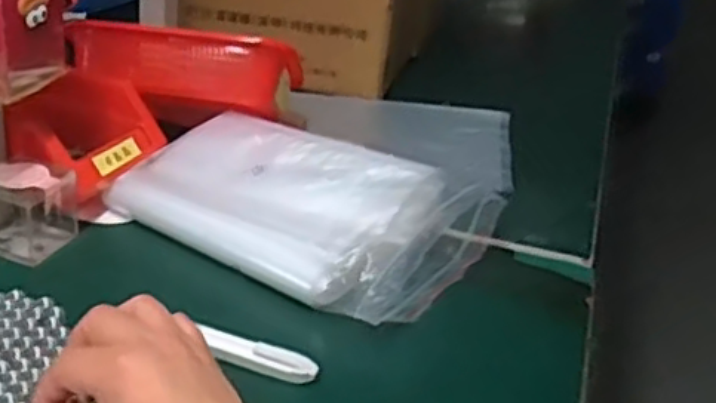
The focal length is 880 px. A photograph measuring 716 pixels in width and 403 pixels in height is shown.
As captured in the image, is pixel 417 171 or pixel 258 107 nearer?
pixel 417 171

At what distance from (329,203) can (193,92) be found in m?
0.200

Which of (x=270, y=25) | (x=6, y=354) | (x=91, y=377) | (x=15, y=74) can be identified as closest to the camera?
(x=91, y=377)

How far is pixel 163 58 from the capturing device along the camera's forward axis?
0.764 m

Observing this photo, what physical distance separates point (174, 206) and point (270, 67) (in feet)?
0.565

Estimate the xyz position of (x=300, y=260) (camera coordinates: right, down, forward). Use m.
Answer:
(-0.040, 0.040, 0.604)

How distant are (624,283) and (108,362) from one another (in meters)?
2.490

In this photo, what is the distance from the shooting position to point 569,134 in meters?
2.015

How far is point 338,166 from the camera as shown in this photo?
67.7cm

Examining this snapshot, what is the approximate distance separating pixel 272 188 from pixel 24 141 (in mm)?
191

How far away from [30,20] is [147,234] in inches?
7.43

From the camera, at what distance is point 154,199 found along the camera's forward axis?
669 millimetres

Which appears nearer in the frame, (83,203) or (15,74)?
(15,74)

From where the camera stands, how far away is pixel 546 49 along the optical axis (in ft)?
6.301

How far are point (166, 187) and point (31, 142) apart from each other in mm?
109

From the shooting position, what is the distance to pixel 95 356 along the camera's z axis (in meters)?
0.423

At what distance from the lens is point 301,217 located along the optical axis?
633mm

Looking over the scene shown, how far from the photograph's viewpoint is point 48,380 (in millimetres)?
435

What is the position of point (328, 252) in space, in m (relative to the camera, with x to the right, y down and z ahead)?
(-0.021, 0.034, 0.597)

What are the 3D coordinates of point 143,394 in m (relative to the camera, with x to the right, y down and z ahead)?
(-0.101, 0.091, 0.406)

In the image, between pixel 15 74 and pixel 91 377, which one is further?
pixel 15 74

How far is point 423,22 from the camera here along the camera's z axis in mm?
1133

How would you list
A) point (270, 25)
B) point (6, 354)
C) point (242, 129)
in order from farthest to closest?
point (270, 25) → point (242, 129) → point (6, 354)
